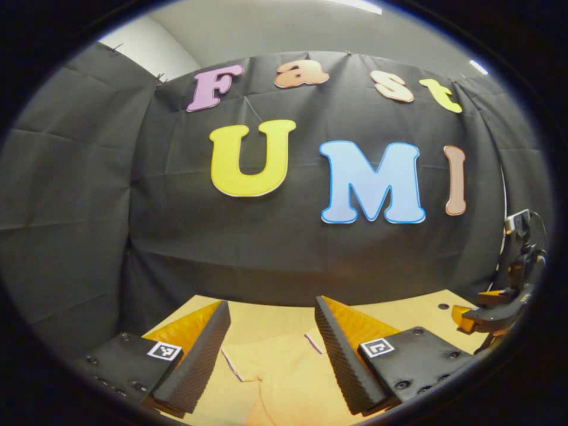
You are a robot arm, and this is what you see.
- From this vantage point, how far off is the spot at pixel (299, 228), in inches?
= 26.3
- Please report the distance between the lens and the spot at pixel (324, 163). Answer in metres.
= 0.664
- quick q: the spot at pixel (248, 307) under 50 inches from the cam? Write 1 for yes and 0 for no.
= 1
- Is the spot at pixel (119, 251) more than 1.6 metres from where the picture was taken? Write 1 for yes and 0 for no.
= 0
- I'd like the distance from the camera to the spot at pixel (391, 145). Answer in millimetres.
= 624
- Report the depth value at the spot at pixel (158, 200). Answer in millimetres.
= 742
